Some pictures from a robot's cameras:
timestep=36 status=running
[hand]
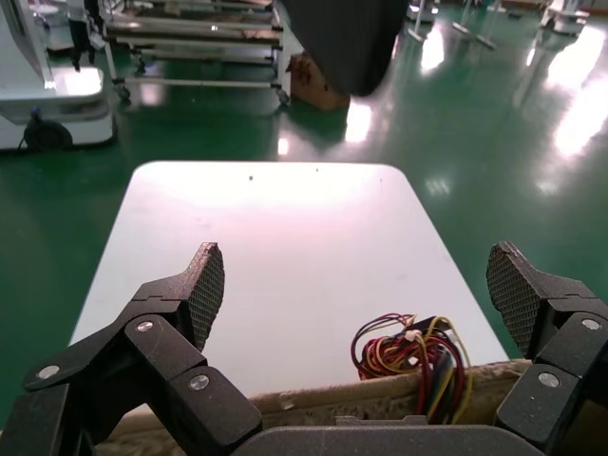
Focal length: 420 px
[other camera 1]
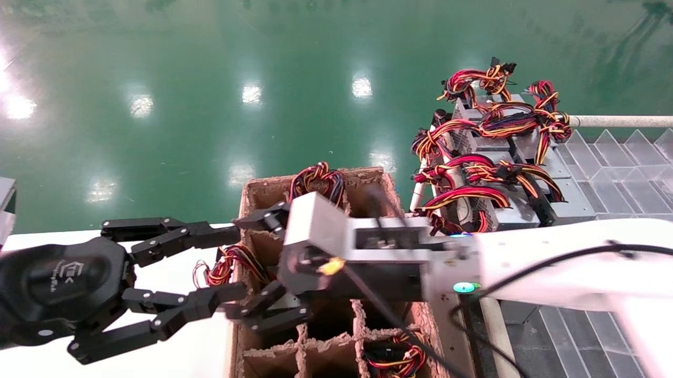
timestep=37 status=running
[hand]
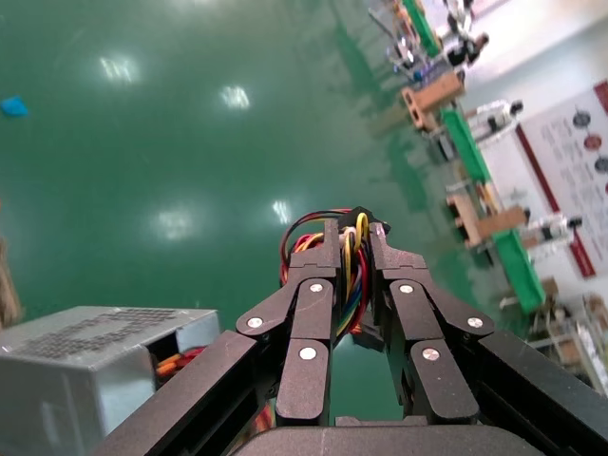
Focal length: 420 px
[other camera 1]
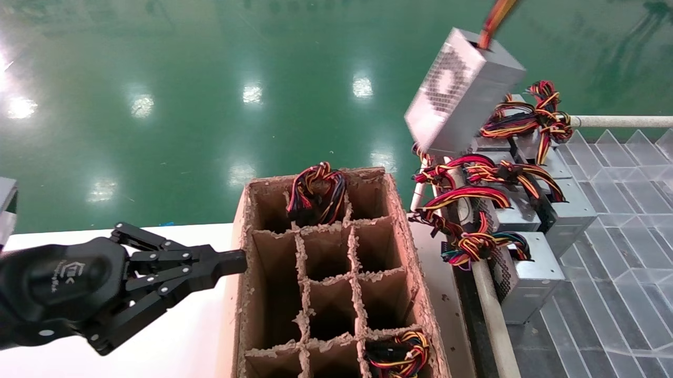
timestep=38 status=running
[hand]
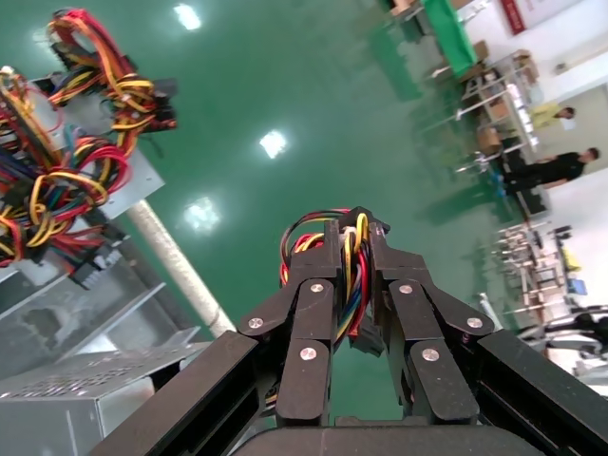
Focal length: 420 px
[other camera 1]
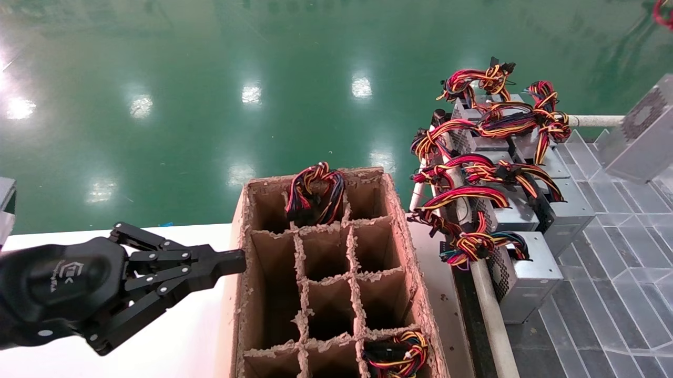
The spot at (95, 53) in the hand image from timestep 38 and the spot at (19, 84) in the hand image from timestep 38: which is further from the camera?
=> The spot at (95, 53) in the hand image from timestep 38.
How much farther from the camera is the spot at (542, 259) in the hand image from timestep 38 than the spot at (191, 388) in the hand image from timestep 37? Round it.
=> 188 in.
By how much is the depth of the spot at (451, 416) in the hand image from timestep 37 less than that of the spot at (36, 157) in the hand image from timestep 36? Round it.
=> 80 in.
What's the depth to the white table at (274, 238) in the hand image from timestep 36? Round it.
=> 28 in.
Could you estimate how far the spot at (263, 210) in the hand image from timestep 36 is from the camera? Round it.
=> 30 in.
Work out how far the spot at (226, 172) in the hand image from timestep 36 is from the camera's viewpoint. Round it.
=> 34 in.
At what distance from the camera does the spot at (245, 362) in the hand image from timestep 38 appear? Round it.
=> 4 in.
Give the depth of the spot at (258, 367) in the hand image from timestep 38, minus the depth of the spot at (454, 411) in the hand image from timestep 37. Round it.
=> 1 in.
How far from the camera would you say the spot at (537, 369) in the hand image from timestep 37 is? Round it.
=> 3 in.
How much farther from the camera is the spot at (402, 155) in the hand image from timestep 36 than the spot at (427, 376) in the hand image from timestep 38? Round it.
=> 88 in.
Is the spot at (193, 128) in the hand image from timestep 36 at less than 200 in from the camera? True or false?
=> True.
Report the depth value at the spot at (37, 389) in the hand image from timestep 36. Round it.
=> 3 in.
